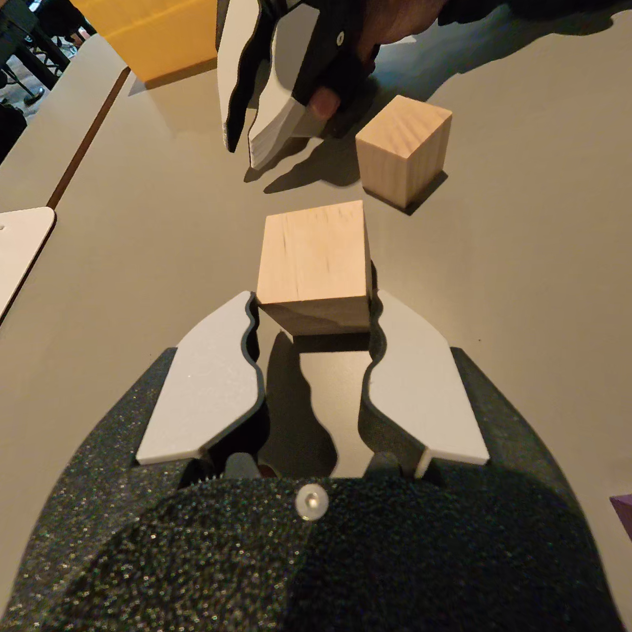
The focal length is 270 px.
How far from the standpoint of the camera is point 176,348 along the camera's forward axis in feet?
0.297

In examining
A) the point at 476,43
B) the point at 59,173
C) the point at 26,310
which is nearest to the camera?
the point at 476,43

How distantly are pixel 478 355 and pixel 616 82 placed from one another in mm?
204

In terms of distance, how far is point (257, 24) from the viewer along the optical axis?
0.166 metres

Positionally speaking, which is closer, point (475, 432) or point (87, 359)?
point (475, 432)

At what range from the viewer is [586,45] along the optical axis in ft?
0.633

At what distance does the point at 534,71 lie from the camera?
7.74 inches

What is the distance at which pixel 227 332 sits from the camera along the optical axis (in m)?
0.098

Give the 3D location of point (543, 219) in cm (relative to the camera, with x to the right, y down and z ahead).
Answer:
(12.9, -5.5, 15.6)

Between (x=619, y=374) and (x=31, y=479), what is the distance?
0.340 metres

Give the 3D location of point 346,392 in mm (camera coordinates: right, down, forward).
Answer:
(17, 42, 149)

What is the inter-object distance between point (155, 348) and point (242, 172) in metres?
0.165

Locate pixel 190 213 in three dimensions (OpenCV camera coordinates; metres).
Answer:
(-0.110, -0.090, 0.239)

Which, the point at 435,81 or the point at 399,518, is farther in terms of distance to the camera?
the point at 435,81

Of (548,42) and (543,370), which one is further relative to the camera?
(548,42)

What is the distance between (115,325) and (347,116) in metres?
0.255

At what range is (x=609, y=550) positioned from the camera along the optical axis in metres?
0.103

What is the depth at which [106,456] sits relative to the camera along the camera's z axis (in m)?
0.060

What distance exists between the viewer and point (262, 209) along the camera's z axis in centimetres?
21.8

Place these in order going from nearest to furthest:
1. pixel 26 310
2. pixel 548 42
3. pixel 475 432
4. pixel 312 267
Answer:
pixel 475 432, pixel 312 267, pixel 548 42, pixel 26 310

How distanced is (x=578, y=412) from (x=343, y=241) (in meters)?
0.128

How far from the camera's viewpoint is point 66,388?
20.2 cm

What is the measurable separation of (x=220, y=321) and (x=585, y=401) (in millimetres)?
160
